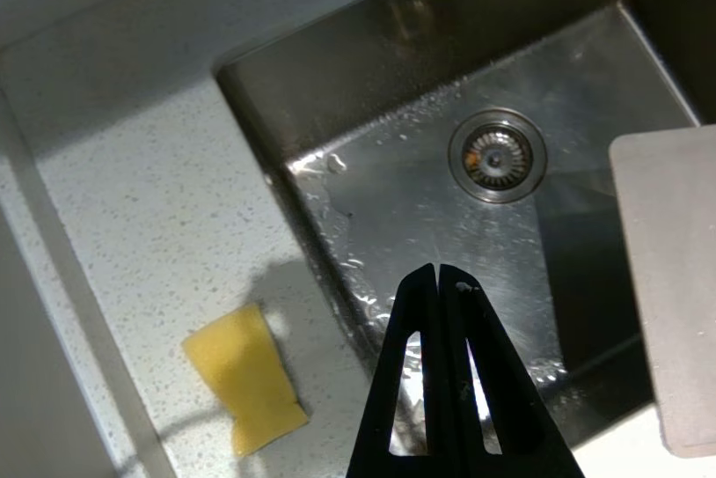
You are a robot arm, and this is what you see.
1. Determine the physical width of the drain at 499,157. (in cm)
11.9 centimeters
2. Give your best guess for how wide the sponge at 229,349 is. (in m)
0.052 meters
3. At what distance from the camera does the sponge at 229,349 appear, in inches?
16.1 inches
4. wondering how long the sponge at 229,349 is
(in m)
0.095 meters
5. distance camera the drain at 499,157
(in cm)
67.8 centimeters
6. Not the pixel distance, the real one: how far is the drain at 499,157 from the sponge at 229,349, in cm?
41.8 centimeters
